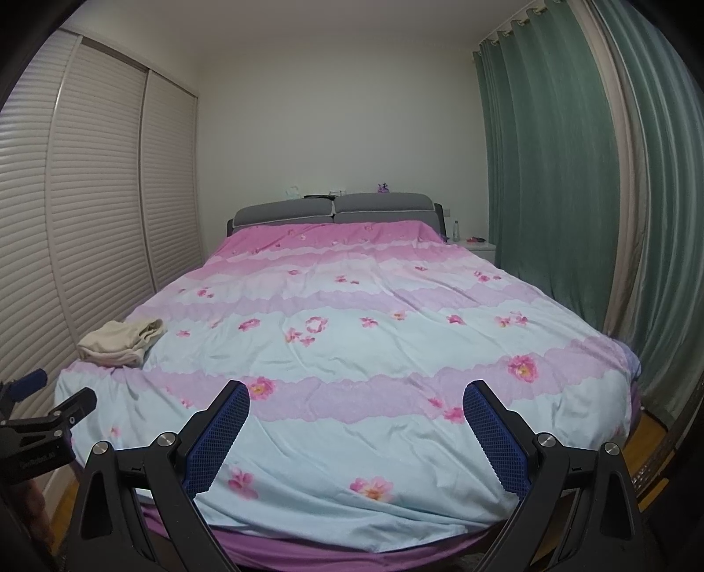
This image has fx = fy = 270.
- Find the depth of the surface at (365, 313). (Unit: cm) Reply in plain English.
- The camera is separated from the surface at (365, 313) by 77.7 centimeters.
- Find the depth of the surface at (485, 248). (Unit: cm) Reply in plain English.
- The camera is separated from the surface at (485, 248) by 233.2 centimeters.
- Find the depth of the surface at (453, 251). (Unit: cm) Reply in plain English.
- The camera is separated from the surface at (453, 251) by 135.2 centimeters.
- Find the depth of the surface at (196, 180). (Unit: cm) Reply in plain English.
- The camera is separated from the surface at (196, 180) by 217.0 centimeters.
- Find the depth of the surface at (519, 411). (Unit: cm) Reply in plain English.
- The camera is separated from the surface at (519, 411) by 41.6 centimeters.
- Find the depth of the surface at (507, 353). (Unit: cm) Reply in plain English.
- The camera is separated from the surface at (507, 353) by 56.1 centimeters.
